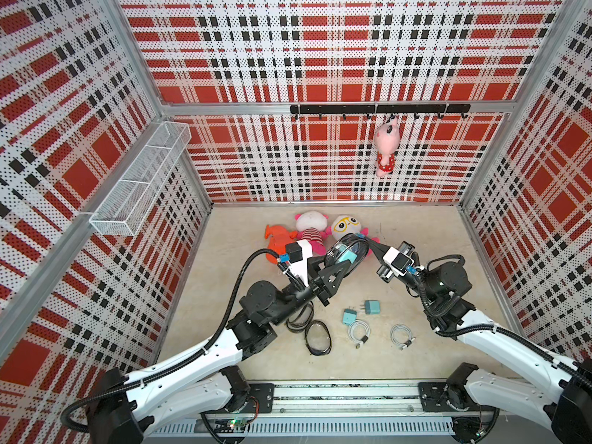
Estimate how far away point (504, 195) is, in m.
1.007
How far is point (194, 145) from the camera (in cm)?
104.0
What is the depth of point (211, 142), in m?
1.034
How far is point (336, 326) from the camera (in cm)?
88.7
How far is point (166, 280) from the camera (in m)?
0.966
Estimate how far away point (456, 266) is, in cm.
54.3
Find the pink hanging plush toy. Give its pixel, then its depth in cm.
(387, 134), 91.4 cm
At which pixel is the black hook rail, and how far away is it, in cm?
(337, 108), 90.3 cm
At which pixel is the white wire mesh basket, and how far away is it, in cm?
(151, 166), 81.3 cm
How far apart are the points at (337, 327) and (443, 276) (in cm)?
45.9
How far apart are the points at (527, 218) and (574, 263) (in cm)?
21.1
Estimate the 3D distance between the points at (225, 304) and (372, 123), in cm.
78.8
